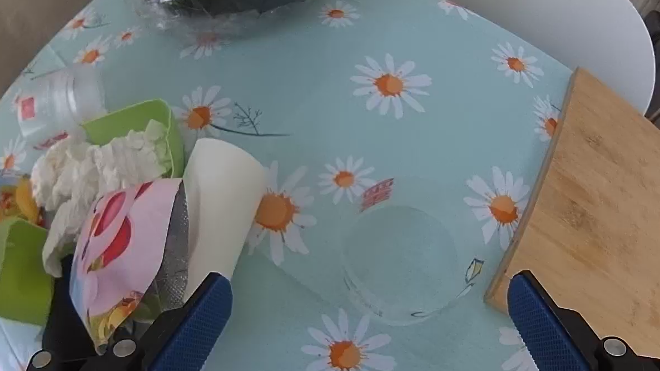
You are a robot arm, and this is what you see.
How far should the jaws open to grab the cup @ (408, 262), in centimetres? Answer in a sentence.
The width of the cup @ (408, 262) is 8.3 centimeters.
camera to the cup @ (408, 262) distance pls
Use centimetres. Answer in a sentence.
The camera's distance to the cup @ (408, 262) comes out to 21.5 centimeters.
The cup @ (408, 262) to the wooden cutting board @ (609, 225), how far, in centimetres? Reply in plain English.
Straight-line distance, the cup @ (408, 262) to the wooden cutting board @ (609, 225): 16.3 centimeters.
